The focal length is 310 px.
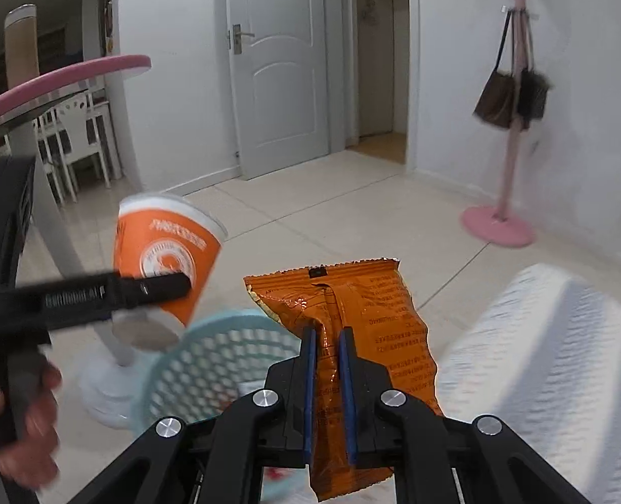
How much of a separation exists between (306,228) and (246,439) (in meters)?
1.304

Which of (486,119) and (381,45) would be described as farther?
(381,45)

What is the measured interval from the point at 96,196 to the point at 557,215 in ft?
10.335

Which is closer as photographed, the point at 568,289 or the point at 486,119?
the point at 568,289

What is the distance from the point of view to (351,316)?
123mm

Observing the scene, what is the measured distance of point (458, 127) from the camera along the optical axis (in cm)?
144.6

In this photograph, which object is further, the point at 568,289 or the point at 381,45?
the point at 381,45

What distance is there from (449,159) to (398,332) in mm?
1720

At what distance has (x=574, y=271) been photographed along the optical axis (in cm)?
95.4

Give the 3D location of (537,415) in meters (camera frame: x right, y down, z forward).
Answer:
(0.200, 0.145, 0.193)

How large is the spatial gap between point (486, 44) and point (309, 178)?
1306 millimetres

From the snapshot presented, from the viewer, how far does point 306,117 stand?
6.834ft

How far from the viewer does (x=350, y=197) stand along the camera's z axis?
5.302 feet

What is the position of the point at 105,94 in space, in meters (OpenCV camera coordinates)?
(-1.840, -1.409, 2.076)

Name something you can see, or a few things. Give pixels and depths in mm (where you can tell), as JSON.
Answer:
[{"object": "white patterned cushion", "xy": [582, 365], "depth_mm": 220}, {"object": "pink coat stand", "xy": [506, 188], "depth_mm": 1158}, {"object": "orange snack bag", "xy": [361, 339]}]

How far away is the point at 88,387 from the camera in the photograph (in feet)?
2.093

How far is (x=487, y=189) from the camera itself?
4.761 feet

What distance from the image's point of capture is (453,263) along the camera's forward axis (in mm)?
1064
